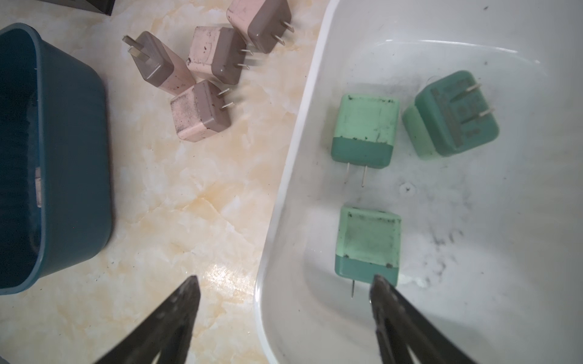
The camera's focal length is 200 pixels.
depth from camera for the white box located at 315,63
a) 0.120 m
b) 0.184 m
a) 0.120 m
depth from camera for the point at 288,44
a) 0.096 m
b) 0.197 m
b) 0.197 m
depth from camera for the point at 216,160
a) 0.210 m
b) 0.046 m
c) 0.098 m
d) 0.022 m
a) 0.210 m
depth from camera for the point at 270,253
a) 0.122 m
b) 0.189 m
a) 0.122 m
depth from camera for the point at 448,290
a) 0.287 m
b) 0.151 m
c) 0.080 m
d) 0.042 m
b) 0.151 m
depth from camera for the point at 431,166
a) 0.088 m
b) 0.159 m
b) 0.159 m
